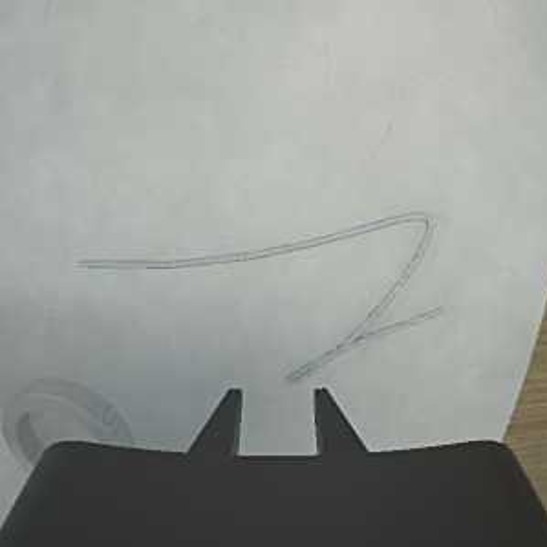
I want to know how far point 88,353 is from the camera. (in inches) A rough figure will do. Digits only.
11
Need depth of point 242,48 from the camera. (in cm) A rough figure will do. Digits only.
21
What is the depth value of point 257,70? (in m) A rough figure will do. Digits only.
0.21
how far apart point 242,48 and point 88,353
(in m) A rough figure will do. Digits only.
0.21
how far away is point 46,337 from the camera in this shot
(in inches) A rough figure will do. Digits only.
11
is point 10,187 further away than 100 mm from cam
yes
